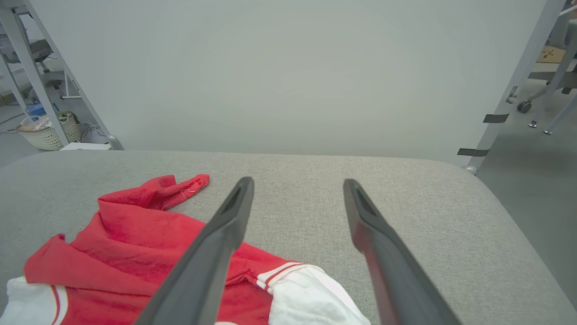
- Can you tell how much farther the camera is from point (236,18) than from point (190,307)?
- The gap is 41.9 cm.
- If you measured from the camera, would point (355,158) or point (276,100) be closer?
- Should be point (355,158).
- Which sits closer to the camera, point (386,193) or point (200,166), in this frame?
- Point (386,193) is the nearer one.
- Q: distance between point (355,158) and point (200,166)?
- Roughly 30.5 cm in a straight line.
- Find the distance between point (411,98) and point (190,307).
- ~55.9 cm
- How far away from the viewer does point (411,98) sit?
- Around 49.5 cm.
